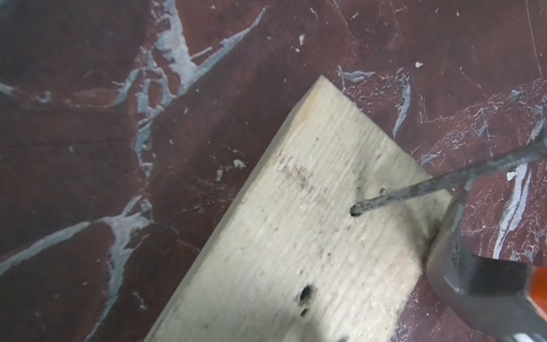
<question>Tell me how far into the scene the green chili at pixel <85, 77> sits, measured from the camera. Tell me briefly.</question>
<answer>I don't see the green chili anywhere in the frame.</answer>
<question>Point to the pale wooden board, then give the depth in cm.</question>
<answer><254, 276>, 9.5 centimeters</answer>
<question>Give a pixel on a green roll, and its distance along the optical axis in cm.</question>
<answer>I'd need a view that shows the green roll, and this one doesn't.</answer>
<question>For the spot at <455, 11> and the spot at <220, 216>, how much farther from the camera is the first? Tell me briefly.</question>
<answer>Looks like 4.7 centimeters.</answer>
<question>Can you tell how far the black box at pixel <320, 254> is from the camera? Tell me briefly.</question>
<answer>The camera can't see the black box from here.</answer>
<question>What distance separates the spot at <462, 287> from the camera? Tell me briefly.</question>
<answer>10.1 centimeters, roughly.</answer>
